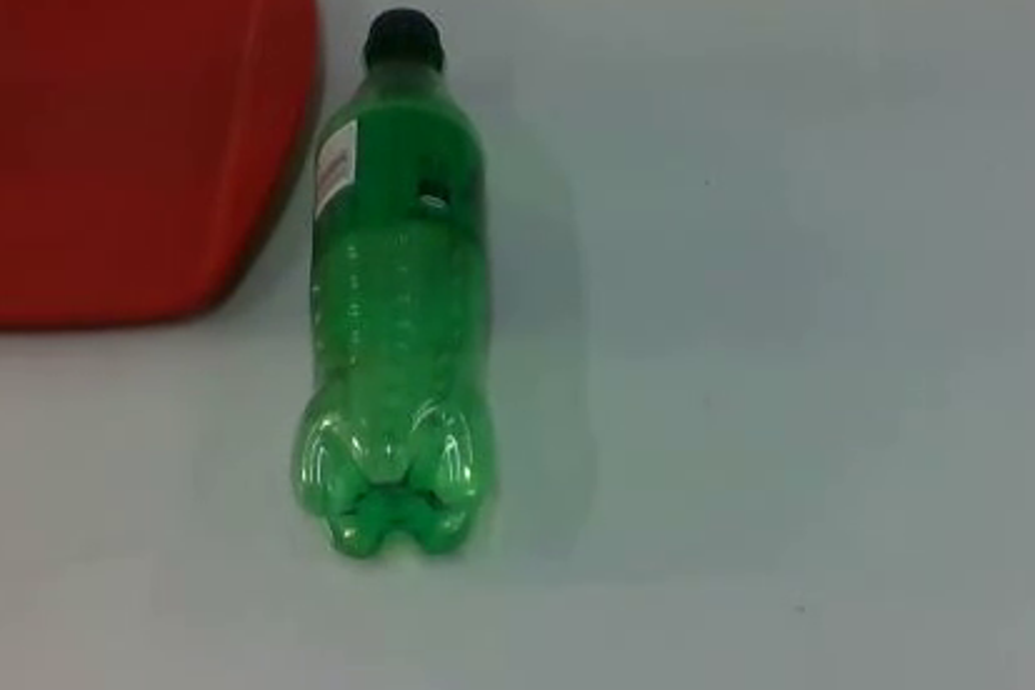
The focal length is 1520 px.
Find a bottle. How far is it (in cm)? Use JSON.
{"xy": [393, 441], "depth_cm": 45.0}
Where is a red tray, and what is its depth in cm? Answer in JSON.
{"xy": [48, 108], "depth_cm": 62.5}
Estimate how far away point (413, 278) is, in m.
0.484
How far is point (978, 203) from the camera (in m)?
0.576
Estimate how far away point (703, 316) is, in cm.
54.4
